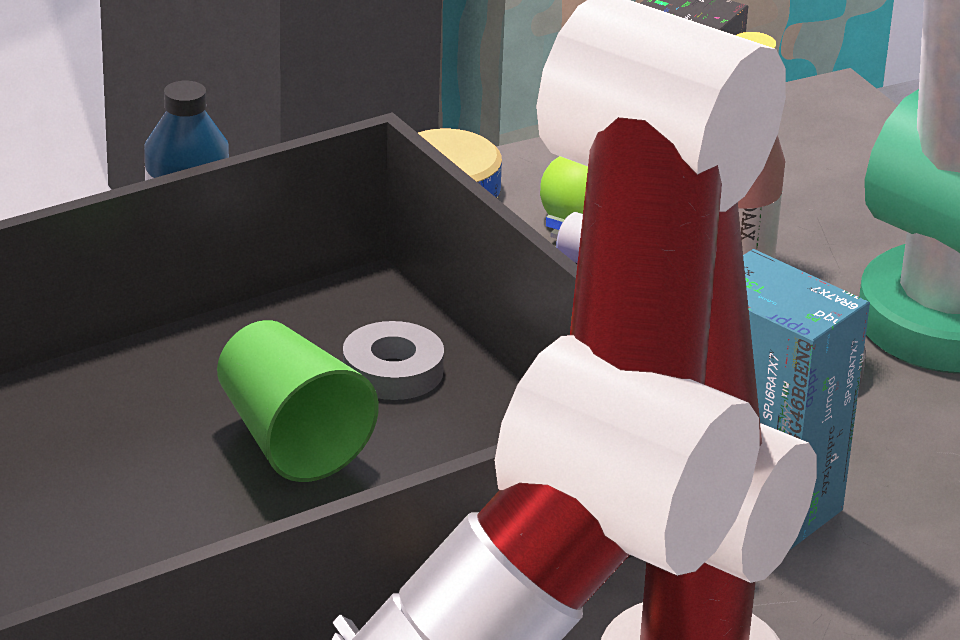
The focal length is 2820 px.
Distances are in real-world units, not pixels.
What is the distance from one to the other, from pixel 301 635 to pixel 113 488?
9.17 inches

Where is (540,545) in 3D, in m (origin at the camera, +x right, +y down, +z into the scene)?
(0.028, 0.104, 1.304)

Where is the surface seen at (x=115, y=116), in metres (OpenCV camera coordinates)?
(-0.462, -0.258, 3.567)

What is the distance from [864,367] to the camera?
2.025m

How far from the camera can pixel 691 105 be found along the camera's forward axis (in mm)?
1355

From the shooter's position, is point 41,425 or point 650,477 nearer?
point 650,477

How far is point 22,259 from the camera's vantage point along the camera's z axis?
1.937 metres

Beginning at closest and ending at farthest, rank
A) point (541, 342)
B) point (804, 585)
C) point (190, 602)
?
point (190, 602) → point (804, 585) → point (541, 342)

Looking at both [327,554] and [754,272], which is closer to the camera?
[327,554]

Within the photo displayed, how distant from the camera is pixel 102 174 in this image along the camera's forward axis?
3695 mm

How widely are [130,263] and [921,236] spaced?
1.846 feet

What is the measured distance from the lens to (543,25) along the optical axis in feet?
11.330

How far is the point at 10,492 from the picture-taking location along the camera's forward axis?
6.106 feet

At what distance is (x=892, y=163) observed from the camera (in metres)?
1.987

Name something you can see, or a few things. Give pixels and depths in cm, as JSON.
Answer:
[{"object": "cup", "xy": [311, 415], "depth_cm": 191.9}]

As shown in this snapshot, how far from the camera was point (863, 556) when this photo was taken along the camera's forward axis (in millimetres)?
1840

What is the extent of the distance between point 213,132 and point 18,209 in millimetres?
1630

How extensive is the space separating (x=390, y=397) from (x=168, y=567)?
0.380 meters
